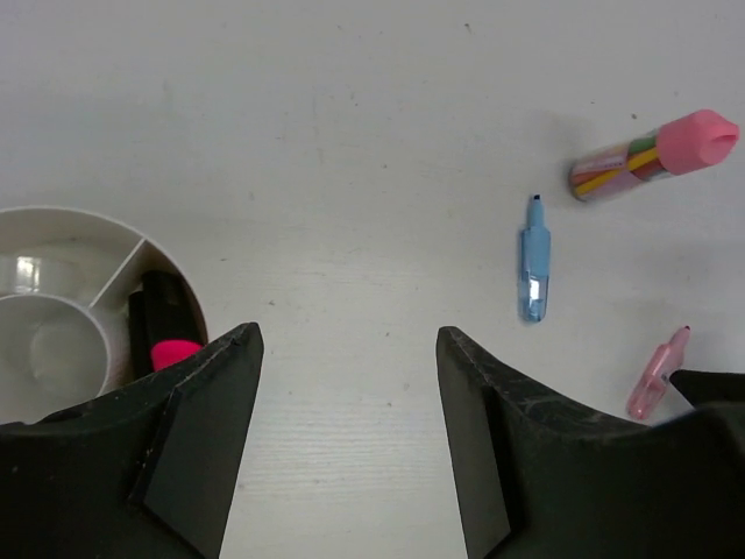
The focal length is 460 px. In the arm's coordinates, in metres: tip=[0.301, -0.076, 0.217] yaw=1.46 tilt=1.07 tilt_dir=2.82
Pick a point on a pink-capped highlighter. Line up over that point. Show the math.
Pink-capped highlighter: pixel (666, 361)
Spot straight below the gripper: (262, 343)
Error right in the image: about 0.391 m
Error up in the image: about -0.016 m
Image right, in the arm's axes = (cos(yaw), sin(yaw)) = (cos(1.46), sin(1.46)) = (0.111, 0.994)
Image up, in the arm's axes = (-sin(yaw), cos(yaw)) = (-0.994, 0.111)
Move = error right * image right + error up * image up = 0.391 * (0.111, 0.994) + (-0.016) * (-0.994, 0.111) = (0.059, 0.387) m
New position = tip + move = (0.301, -0.076) + (0.059, 0.387) = (0.360, 0.311) m
Length of the move = sqrt(0.059^2 + 0.387^2) = 0.391 m
Lined up before the move (within 0.02 m)? 0.391 >= 0.02, so no
